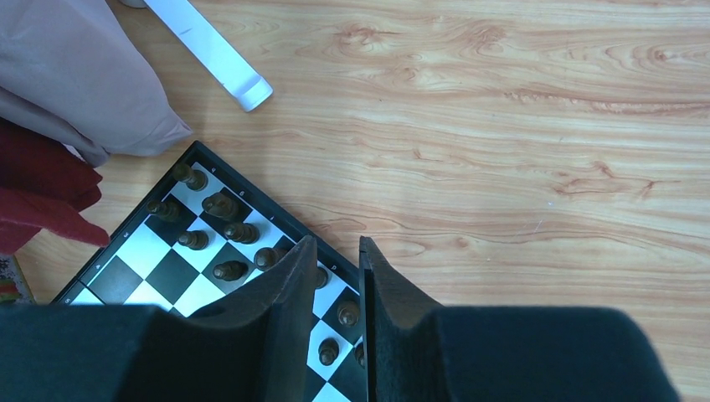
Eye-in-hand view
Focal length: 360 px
Pixel (662,135) sits 0.313 metres from the camera.
Measured from the camera, pixel (571,86) is 0.322 metres away.
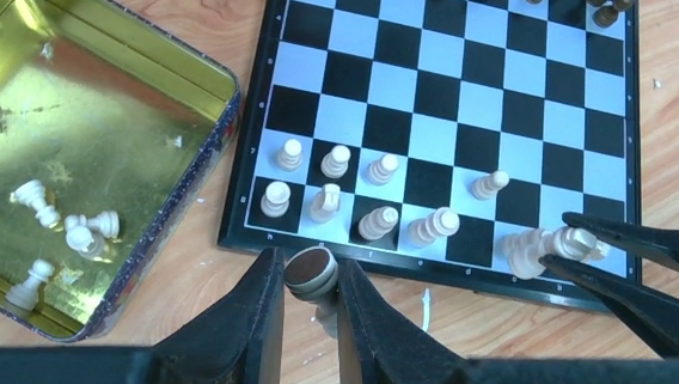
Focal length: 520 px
Pixel (248,348) sits 0.079 metres from the camera.
Measured from the camera, pixel (552,56) is 0.386 metres away.
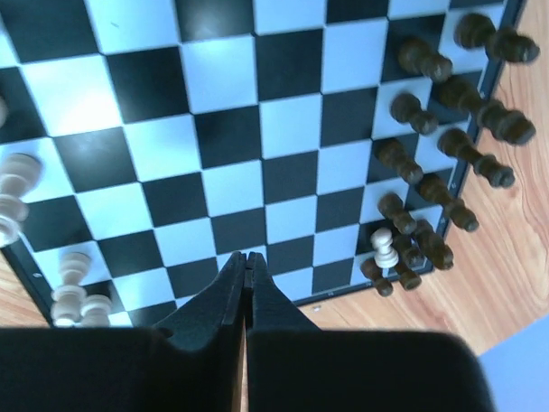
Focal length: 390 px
Pixel (80,162) sits 0.179 metres from the camera.
Measured from the camera, pixel (76,33) is 0.148 metres away.
